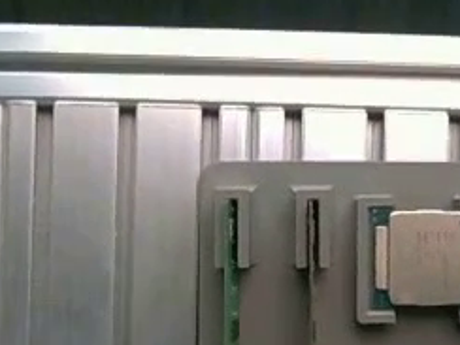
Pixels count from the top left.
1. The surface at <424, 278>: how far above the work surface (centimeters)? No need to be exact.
2 centimeters
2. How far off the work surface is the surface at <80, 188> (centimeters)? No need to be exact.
0 centimeters
